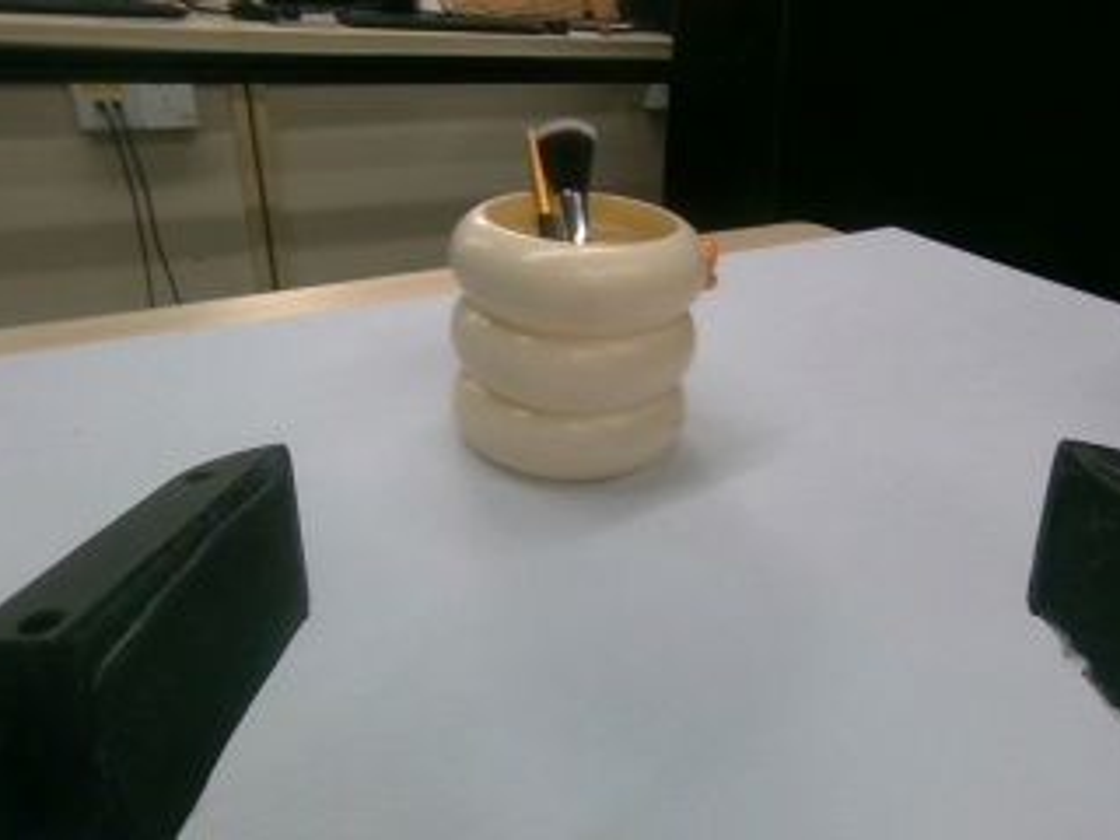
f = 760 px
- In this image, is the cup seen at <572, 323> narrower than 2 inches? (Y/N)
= N
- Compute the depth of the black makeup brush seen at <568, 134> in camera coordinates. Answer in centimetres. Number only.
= 31.6
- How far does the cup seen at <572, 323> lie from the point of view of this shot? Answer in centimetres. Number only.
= 27.3
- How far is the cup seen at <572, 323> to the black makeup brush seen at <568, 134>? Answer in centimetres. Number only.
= 9.5
